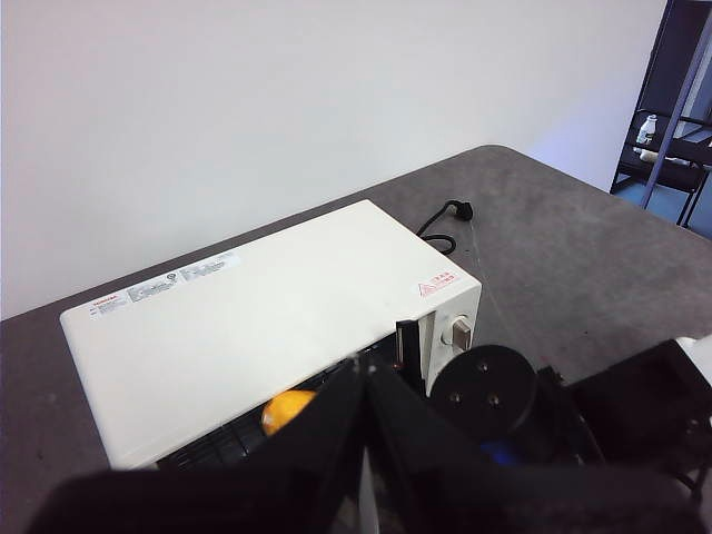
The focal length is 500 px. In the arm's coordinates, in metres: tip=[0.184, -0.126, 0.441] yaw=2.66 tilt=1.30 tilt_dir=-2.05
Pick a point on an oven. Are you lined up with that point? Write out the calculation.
Oven: at (267, 324)
Spot straight below the gripper: below the image
Gap right in the image ≈ -0.095 m
Gap up in the image ≈ 0.262 m
Image right, in the arm's axes = (cos(yaw), sin(yaw)) = (cos(2.66), sin(2.66)) = (-0.886, 0.463)
Image up, in the arm's axes = (-sin(yaw), cos(yaw)) = (-0.463, -0.886)
Move = gap right × image right + gap up × image up = -0.095 × (-0.886, 0.463) + 0.262 × (-0.463, -0.886) = (-0.037, -0.276) m
Goal = tip + move = (0.184, -0.126) + (-0.037, -0.276) = (0.147, -0.402) m
Distance to move = √((-0.037)² + (-0.276)²) = 0.278 m
Lined up (within 0.02 m)? 0.278 ≥ 0.02, so no
